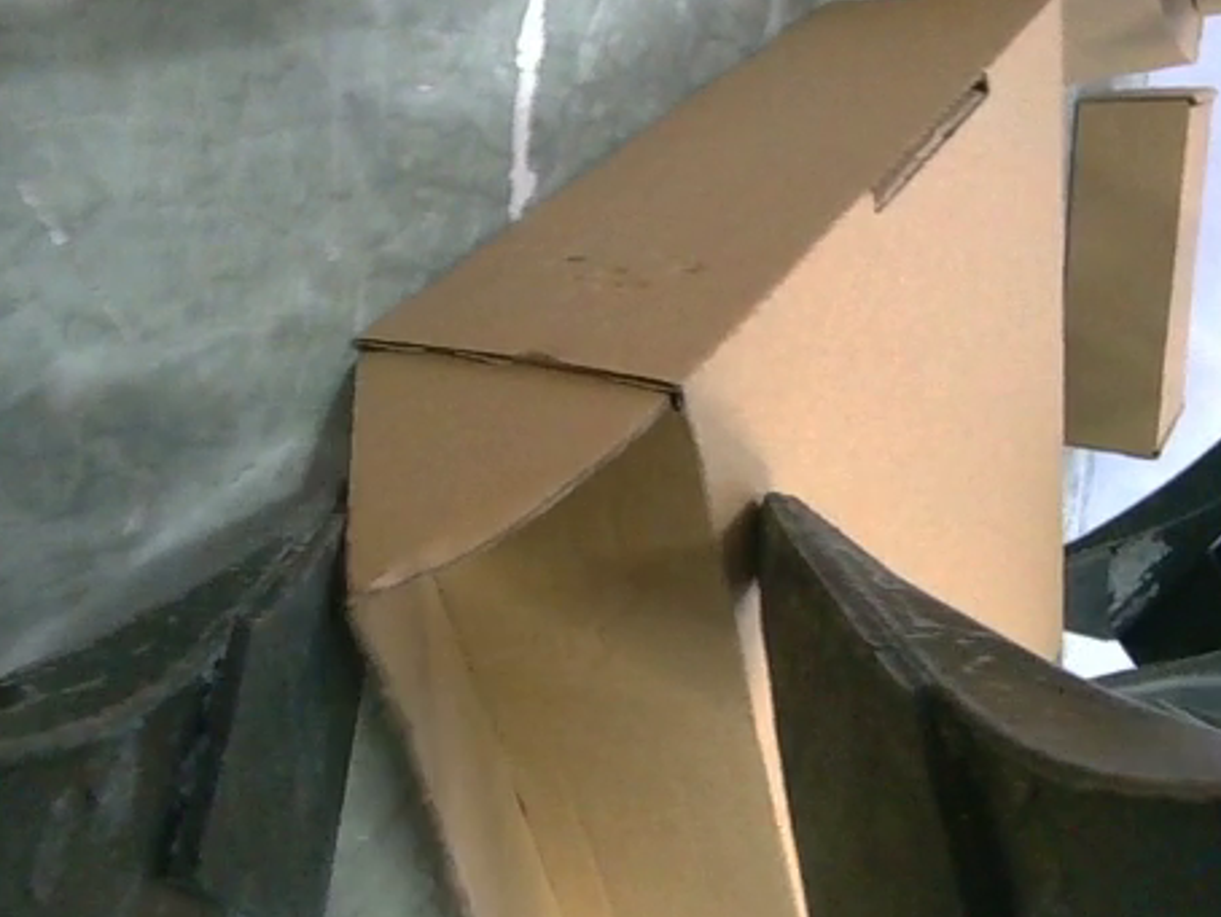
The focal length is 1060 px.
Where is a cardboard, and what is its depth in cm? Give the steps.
Location: (1136, 197)
Edge pixels: (1109, 450), (1147, 91)
Apparent span = √((1147 − 1109)² + (450 − 91)²) = 361 px
Actual span ≈ 18.1 cm
Depth = focal length × actual span / apparent span = 1060 × 18.1 / 361 = 53.1 cm
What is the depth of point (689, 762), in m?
0.165
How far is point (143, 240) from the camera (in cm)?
13.5
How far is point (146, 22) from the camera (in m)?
0.132
